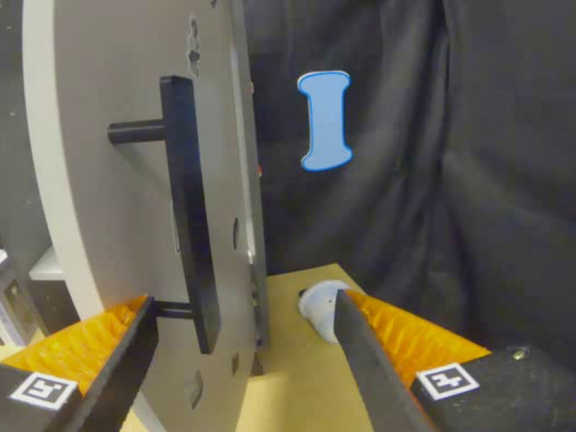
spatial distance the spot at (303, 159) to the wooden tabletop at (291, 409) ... 746 mm
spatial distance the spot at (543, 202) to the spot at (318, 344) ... 741 mm
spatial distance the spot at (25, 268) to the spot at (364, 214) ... 958 mm
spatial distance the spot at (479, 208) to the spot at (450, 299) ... 441 mm
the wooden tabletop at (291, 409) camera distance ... 587 mm
